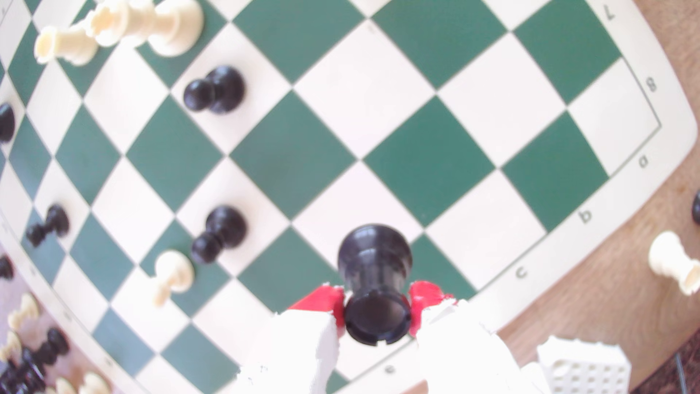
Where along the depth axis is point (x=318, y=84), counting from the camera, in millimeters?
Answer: 158 millimeters
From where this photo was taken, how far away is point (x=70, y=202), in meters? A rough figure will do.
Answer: 0.18 meters
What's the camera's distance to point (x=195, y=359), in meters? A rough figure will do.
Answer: 0.20 meters
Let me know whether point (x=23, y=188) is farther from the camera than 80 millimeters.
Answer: yes
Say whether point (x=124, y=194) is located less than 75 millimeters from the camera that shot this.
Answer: no
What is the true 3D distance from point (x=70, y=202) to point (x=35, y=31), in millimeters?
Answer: 100 millimeters
